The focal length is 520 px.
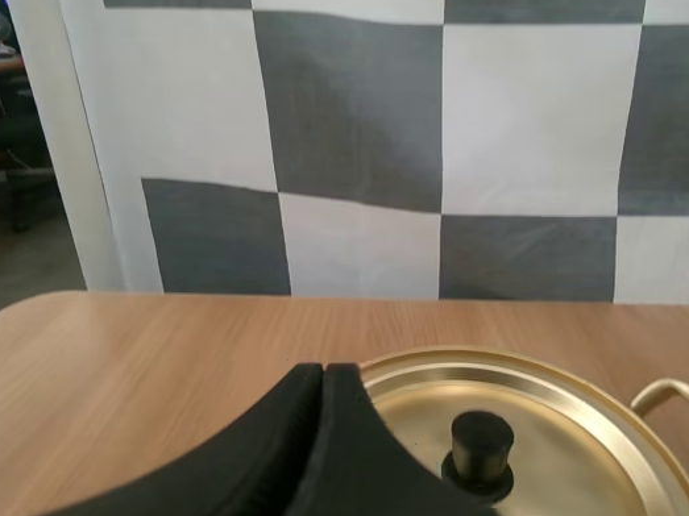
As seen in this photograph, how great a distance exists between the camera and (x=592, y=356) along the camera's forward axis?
379 millimetres

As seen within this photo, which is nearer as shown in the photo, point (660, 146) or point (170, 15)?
point (660, 146)

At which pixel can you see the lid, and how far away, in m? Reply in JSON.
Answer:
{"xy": [572, 466], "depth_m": 0.211}

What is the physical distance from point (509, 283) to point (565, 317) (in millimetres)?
56

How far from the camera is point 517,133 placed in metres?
0.42

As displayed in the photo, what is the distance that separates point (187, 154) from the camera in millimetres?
494

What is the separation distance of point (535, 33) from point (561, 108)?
0.209ft

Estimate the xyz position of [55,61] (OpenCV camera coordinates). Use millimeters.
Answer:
(-264, -181, 486)

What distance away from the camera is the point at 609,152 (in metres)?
0.41

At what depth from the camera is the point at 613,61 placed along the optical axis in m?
0.39

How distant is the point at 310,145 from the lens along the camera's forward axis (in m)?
0.46

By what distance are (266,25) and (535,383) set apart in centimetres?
34.7

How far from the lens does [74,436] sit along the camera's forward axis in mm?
333

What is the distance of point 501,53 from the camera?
405mm

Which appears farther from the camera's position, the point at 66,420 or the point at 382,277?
the point at 382,277

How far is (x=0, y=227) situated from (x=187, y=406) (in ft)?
9.35

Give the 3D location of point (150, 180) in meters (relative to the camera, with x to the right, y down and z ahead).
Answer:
(-0.191, -0.077, 0.521)

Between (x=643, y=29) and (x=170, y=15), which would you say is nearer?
(x=643, y=29)
